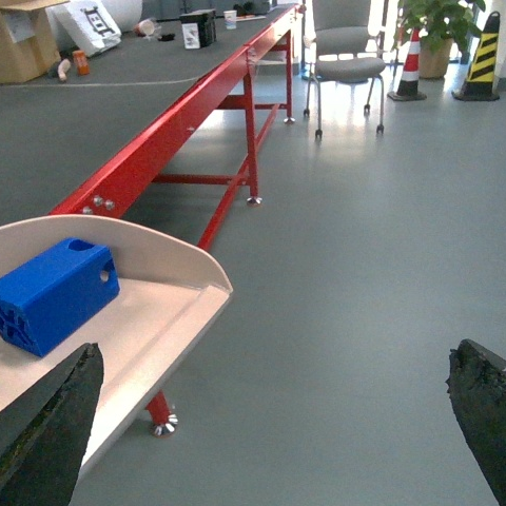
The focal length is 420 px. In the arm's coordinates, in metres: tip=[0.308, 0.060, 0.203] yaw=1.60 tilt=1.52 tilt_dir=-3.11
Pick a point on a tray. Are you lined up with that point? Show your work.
Tray: at (173, 316)
Spot straight below the gripper: below the picture
Offset right in the picture ≈ -0.065 m
Offset up in the picture ≈ 0.169 m
Picture right, in the arm's axes = (cos(yaw), sin(yaw)) = (cos(1.60), sin(1.60)) = (-0.029, 1.000)
Picture up, in the arm's axes = (-sin(yaw), cos(yaw)) = (-1.000, -0.029)
Move = offset right * picture right + offset up * picture up = -0.065 * (-0.029, 1.000) + 0.169 * (-1.000, -0.029) = (-0.167, -0.070) m
Goal = tip + move = (0.308, 0.060) + (-0.167, -0.070) = (0.141, -0.010) m
Distance to move = sqrt((-0.167)^2 + (-0.070)^2) = 0.181 m
Lined up (within 0.02 m)? 0.181 >= 0.02, so no
